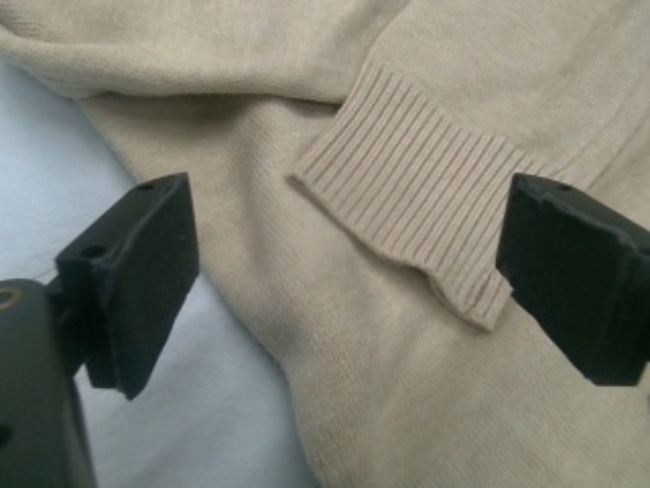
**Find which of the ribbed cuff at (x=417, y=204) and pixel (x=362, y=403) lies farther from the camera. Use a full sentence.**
Between the ribbed cuff at (x=417, y=204) and pixel (x=362, y=403), the one lying at greater depth is the ribbed cuff at (x=417, y=204).

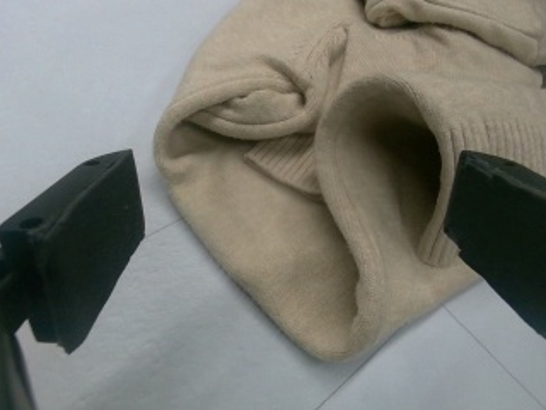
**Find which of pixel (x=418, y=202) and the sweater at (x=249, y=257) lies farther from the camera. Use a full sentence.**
Between pixel (x=418, y=202) and the sweater at (x=249, y=257), the one lying at greater depth is pixel (x=418, y=202).

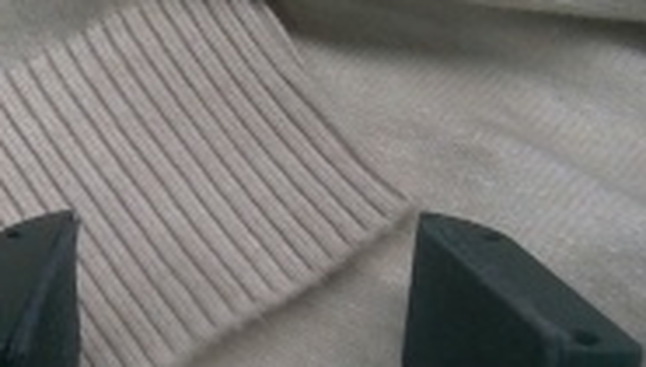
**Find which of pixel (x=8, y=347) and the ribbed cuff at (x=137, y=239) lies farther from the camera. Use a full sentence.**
Between pixel (x=8, y=347) and the ribbed cuff at (x=137, y=239), the one lying at greater depth is the ribbed cuff at (x=137, y=239).

